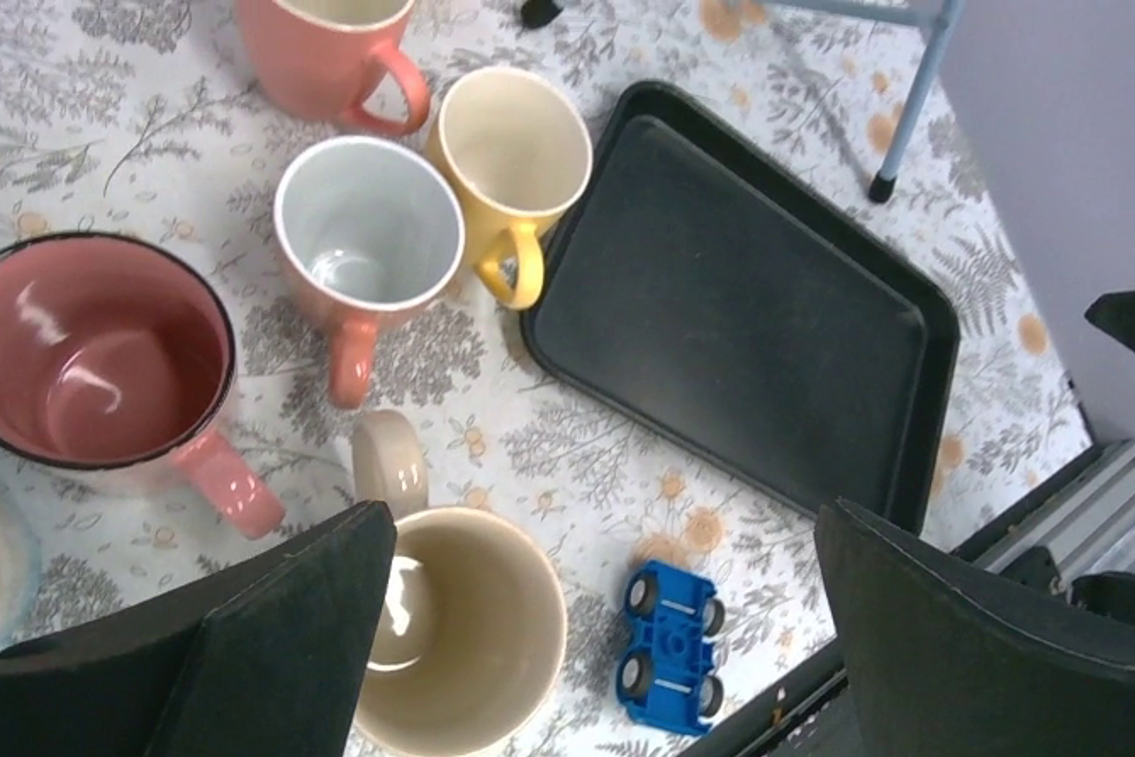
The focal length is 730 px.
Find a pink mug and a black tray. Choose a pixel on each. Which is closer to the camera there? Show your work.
Pink mug: pixel (83, 330), depth ≈ 33.2 cm
Black tray: pixel (728, 314), depth ≈ 53.2 cm
Depths: 33.2 < 53.2
Closer to the camera: pink mug
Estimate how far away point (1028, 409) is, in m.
0.673
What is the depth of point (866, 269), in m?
0.602
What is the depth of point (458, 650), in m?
0.355
